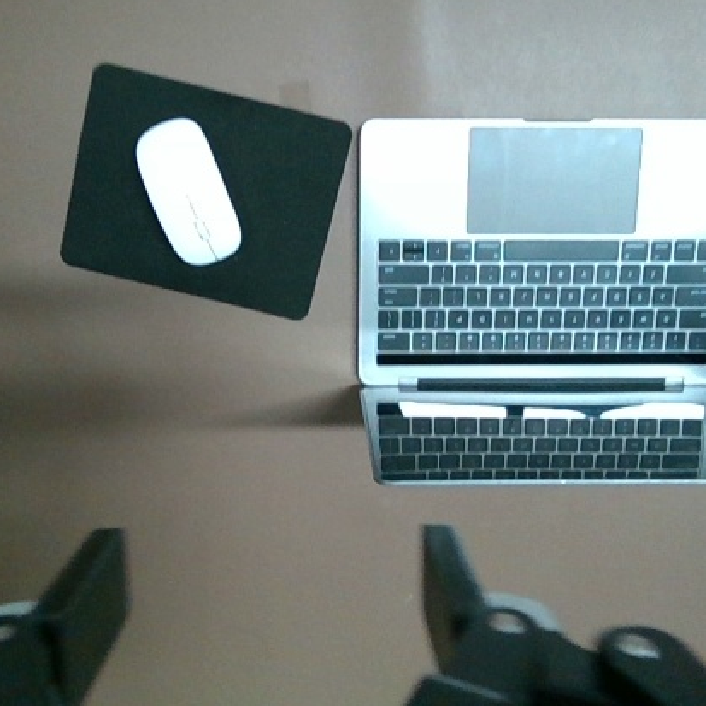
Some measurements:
Suppose a fan blew on the silver laptop from the side that faces the centre of the picture. Which way would it get pushed, right or left? right
To group a napkin with the silver laptop, which side of the photo, left or right, should it be placed on? right
